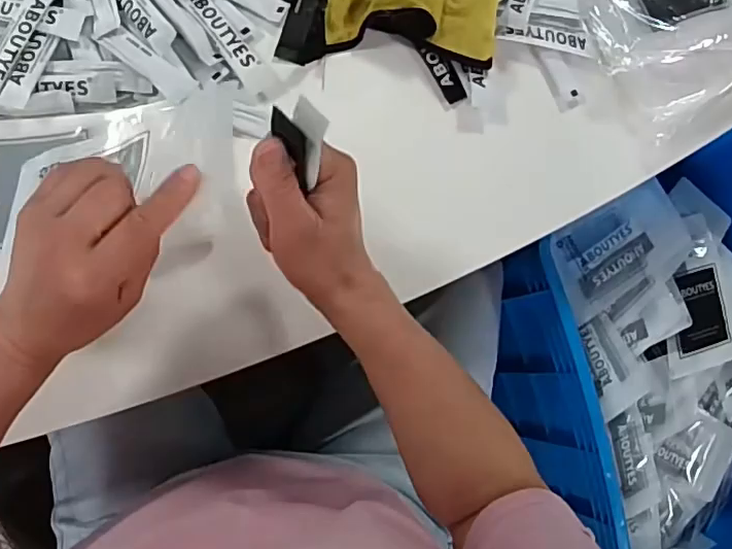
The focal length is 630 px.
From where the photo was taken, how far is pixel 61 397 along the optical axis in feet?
1.413

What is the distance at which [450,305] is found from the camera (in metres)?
0.639

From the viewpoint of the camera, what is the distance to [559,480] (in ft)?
2.483

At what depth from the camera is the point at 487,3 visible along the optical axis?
0.492 m

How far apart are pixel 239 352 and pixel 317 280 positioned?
124 mm

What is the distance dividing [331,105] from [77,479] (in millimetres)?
396

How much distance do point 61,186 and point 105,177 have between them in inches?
0.90

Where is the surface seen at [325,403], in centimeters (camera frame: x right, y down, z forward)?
(-3.7, 13.3, 65.1)

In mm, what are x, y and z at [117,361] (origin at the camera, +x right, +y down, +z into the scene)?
(-178, 66, 434)

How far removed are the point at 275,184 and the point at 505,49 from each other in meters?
0.316

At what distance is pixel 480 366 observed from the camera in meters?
0.670

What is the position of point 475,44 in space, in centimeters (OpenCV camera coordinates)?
(9.8, -17.8, 48.7)

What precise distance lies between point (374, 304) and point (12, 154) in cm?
28.6

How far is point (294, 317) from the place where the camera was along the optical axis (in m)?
0.457

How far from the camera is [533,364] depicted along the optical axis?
749mm

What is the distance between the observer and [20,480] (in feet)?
2.044

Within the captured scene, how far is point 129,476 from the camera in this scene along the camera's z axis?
19.66 inches
